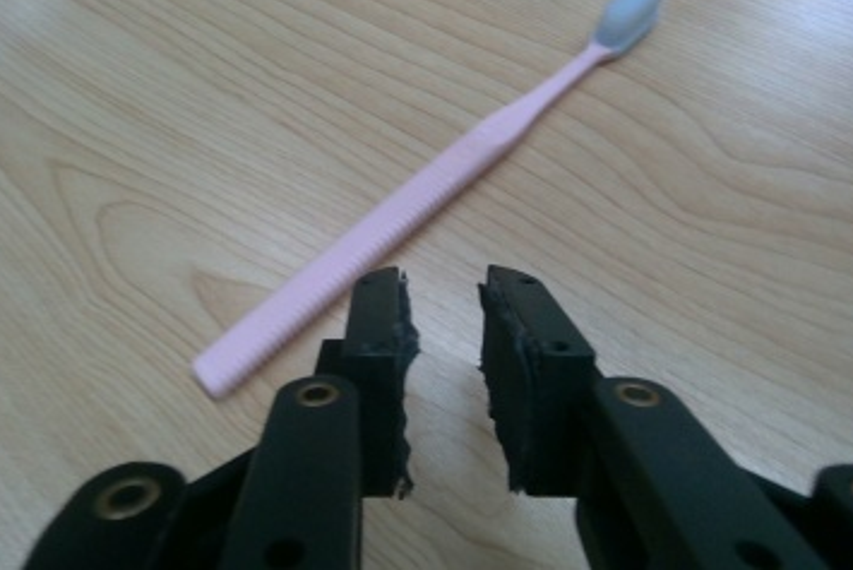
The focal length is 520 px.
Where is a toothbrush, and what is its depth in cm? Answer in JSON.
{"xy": [263, 333], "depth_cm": 13.4}
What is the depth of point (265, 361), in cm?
13.6
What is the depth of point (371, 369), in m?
0.076
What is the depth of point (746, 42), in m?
0.172
